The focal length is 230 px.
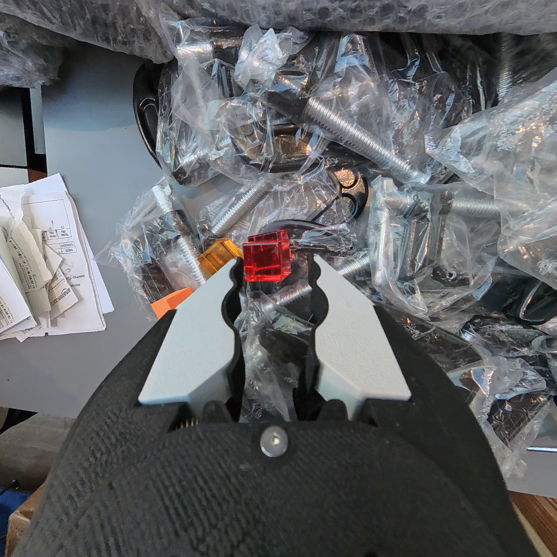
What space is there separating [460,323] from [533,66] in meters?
0.18

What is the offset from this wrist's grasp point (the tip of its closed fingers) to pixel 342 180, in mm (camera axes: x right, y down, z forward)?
(53, -65, 35)

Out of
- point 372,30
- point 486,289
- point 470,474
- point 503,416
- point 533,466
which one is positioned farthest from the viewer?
point 533,466

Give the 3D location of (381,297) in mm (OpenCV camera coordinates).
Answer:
(74, 13, 168)

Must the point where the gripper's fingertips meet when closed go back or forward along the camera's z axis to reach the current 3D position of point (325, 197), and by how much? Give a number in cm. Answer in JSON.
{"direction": "forward", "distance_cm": 3.7}

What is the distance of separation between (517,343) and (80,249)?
1.263ft

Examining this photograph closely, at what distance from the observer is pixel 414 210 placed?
154 millimetres

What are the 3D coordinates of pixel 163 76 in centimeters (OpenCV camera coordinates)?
(-8.1, -14.3, 16.5)

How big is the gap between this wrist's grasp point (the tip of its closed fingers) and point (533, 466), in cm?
32.3

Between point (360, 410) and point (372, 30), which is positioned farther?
point (372, 30)

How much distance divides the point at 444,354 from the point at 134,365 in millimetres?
185

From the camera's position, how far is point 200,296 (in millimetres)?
100

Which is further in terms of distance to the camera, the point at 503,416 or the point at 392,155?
the point at 503,416

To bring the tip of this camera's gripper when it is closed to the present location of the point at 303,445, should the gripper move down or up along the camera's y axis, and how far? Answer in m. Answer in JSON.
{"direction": "down", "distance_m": 0.049}

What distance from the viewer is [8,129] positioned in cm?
22.1

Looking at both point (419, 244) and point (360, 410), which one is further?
point (419, 244)

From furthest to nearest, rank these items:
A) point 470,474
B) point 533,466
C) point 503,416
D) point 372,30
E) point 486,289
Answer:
1. point 533,466
2. point 503,416
3. point 486,289
4. point 372,30
5. point 470,474

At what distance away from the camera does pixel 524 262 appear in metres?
0.14

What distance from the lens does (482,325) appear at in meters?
0.17

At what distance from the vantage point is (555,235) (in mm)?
130

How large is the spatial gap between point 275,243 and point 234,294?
0.192 ft

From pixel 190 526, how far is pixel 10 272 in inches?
12.07

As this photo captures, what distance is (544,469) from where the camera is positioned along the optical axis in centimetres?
22.5

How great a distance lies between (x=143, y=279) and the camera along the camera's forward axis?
21.2 cm

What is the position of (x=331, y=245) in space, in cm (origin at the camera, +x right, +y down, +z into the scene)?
(4.1, -2.6, 18.4)

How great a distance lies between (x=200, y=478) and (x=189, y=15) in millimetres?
216

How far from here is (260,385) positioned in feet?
0.58
